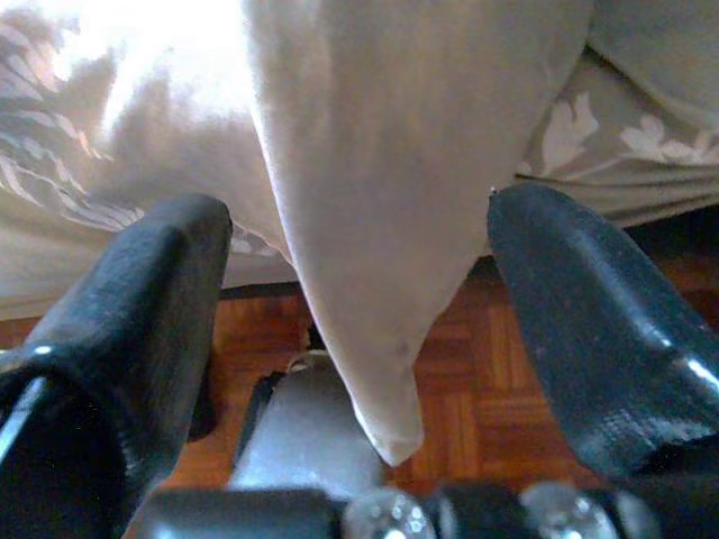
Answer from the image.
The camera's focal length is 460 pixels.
Of the surface at [156, 213] and the surface at [331, 225], which sits deeper in the scene?
A. the surface at [331, 225]
B. the surface at [156, 213]
Answer: A. the surface at [331, 225]
which one closer to camera, the surface at [118, 275] or the surface at [501, 362]?
A. the surface at [118, 275]
B. the surface at [501, 362]
Answer: A. the surface at [118, 275]
In three-dimensional space, how far apart are the surface at [501, 362] and the surface at [118, 275]?
A. 26.8 in
B. 54.4 in
Answer: A. 26.8 in
Which is at less depth: the surface at [287, 177] or the surface at [184, 281]?
A. the surface at [287, 177]
B. the surface at [184, 281]
Answer: B. the surface at [184, 281]
What's the distance from my viewpoint to the surface at [546, 202]?
A. 3.2 in
B. 12.5 in
C. 6.3 in
D. 1.6 in
Answer: A. 3.2 in
